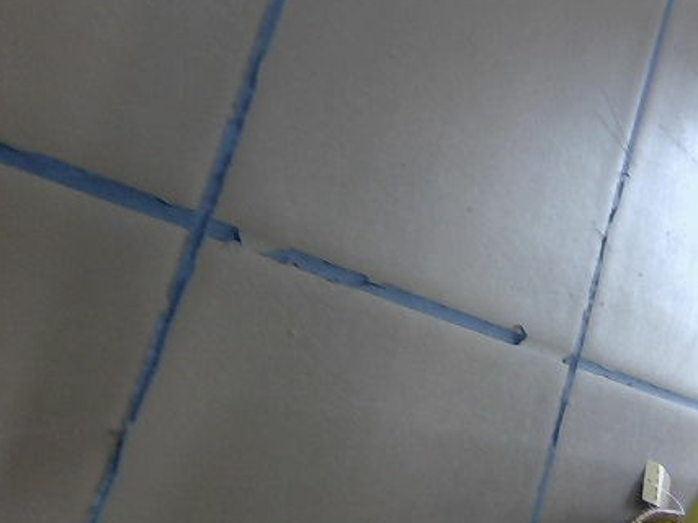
> Which has the lower depth value, the point at (517, 59) or the point at (74, 411)? Answer in a sentence.
Between the point at (74, 411) and the point at (517, 59), the nearer to the camera turns out to be the point at (74, 411).
> Would you say the point at (376, 31) lies more than 30cm from where the camera is?
Yes.
> I need the depth offset of the point at (349, 486) relative to the point at (128, 20), please. A rough figure will do. Answer in a sentence.
The offset in depth of the point at (349, 486) relative to the point at (128, 20) is 14cm.
> what is distance of the point at (80, 51) to the camera
A rough figure will do. Answer in a sentence.
The camera sees the point at (80, 51) at a depth of 35cm.
> More than 86cm between the camera and the point at (0, 515)?
No.
